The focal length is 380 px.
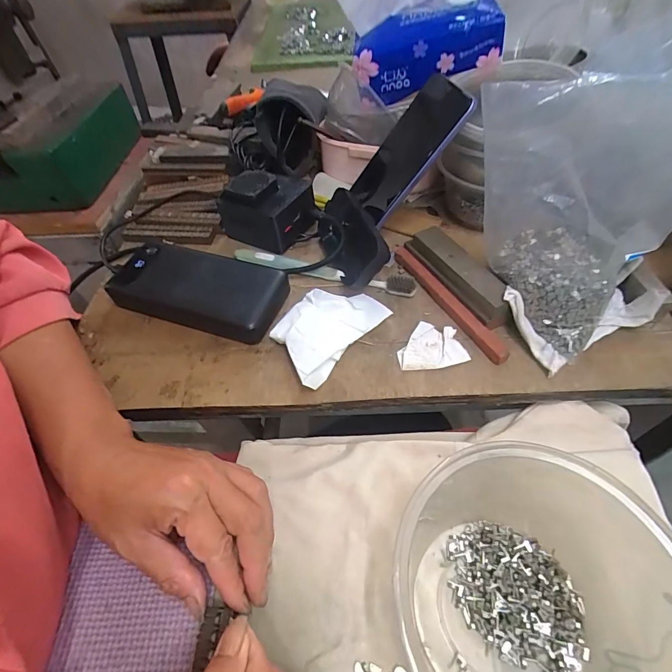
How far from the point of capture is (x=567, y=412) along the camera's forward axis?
0.302 m

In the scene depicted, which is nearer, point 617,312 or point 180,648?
point 180,648

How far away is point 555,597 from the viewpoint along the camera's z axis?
0.230 metres

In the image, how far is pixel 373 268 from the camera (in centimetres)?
33.6

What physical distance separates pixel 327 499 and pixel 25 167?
1.799ft

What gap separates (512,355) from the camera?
30.2 cm

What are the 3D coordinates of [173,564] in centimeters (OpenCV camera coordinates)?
(-9.3, 13.1, 21.9)

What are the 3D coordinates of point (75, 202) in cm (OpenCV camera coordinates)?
(-35.3, -18.1, 51.6)

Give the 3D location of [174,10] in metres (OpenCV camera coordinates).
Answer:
(-0.579, -1.167, 1.370)

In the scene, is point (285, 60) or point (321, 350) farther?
point (285, 60)

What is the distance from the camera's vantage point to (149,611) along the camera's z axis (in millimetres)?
233

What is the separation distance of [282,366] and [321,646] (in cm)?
18.0

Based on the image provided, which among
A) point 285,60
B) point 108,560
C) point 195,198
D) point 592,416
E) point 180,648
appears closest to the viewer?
point 180,648

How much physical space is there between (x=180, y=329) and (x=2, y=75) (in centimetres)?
45.6

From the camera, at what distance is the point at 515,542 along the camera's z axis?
0.248m

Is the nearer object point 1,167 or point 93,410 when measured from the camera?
point 93,410

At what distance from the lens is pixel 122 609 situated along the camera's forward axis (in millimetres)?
235

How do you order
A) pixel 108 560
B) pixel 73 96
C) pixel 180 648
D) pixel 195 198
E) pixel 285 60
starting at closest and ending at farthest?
1. pixel 180 648
2. pixel 108 560
3. pixel 195 198
4. pixel 73 96
5. pixel 285 60

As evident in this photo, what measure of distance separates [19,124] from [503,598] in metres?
0.695

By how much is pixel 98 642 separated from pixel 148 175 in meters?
0.468

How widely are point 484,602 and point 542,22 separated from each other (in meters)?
0.567

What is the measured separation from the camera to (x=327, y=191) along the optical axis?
448 mm

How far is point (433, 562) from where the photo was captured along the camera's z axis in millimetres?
248
